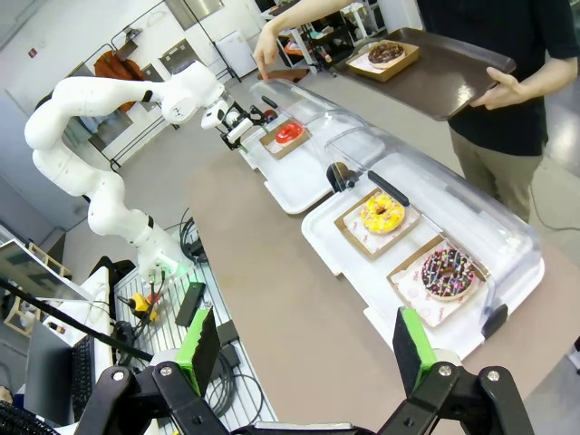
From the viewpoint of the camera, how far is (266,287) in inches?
28.18

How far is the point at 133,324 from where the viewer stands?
1035mm

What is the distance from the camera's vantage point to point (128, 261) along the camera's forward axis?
133.3cm

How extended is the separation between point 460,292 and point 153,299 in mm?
932

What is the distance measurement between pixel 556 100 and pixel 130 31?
425.6cm

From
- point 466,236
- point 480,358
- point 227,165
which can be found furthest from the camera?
point 227,165

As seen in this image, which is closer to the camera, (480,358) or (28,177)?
(480,358)

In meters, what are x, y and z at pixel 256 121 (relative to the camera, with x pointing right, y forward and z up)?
(-0.108, 0.888, 0.287)

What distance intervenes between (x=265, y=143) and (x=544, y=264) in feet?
2.779

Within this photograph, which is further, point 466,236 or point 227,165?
point 227,165

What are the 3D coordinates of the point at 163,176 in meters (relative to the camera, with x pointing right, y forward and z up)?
(-1.347, 3.177, 0.494)

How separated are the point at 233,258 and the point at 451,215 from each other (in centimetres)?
52.2

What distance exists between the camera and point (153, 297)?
3.369 feet

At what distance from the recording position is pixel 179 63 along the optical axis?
3.600 meters

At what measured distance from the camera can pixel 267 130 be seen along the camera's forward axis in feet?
3.523

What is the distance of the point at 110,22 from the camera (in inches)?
113.39

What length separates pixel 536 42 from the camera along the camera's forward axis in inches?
18.03

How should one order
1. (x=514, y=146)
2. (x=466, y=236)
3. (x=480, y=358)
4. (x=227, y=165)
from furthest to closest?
1. (x=227, y=165)
2. (x=514, y=146)
3. (x=466, y=236)
4. (x=480, y=358)

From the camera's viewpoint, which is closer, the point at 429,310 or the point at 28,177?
the point at 429,310

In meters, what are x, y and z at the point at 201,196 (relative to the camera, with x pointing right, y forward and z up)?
(-0.308, 1.056, 0.093)

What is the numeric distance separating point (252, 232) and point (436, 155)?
4.848 ft

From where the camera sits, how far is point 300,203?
802 mm

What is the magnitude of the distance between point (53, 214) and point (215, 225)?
412.9 centimetres
